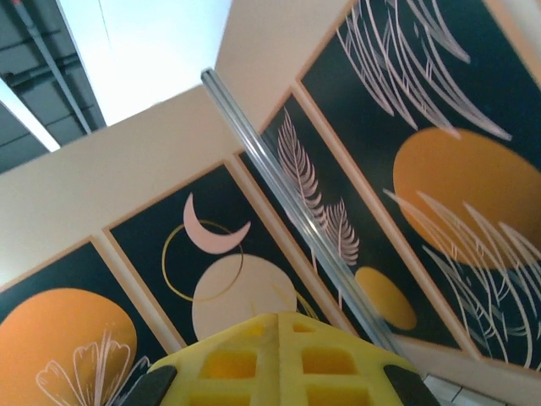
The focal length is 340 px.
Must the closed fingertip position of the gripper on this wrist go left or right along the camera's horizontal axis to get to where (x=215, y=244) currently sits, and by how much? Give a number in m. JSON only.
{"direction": "left", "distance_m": 0.132}

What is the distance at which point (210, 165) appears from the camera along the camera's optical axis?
32.72 inches

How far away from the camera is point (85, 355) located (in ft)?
2.225

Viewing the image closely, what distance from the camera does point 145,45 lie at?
5.787 ft

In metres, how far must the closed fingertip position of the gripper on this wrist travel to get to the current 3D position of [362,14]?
0.455

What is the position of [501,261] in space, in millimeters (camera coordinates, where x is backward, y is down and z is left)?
(-465, 78, -325)

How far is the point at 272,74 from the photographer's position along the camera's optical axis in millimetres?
661

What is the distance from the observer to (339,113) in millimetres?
569

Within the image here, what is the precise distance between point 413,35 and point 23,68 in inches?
109.04

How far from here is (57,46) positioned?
2304 millimetres

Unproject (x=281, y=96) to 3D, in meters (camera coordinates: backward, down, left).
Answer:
(-0.679, -0.223, -0.024)

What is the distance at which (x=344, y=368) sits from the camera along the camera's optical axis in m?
0.073

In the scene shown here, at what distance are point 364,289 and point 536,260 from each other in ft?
1.500

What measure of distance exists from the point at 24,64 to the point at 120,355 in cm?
246.8

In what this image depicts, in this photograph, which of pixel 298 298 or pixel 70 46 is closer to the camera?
pixel 298 298

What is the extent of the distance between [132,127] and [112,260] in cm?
31.2

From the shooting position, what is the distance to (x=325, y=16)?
18.88 inches

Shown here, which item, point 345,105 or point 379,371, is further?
point 345,105

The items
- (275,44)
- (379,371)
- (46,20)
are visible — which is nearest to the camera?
(379,371)

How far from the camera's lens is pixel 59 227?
70.5cm

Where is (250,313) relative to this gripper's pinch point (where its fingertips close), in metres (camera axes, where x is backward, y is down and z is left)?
(-0.704, 0.221, 0.049)

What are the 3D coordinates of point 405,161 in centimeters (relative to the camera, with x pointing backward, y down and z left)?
(-50.8, -6.9, -20.6)

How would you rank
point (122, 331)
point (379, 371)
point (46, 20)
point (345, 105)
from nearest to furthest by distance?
point (379, 371) → point (345, 105) → point (122, 331) → point (46, 20)

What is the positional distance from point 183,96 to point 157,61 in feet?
3.728

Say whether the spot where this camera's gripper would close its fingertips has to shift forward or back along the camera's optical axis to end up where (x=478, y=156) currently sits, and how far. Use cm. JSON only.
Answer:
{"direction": "forward", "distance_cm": 31.5}

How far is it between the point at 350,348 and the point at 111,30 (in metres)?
2.419

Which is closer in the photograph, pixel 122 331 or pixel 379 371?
pixel 379 371
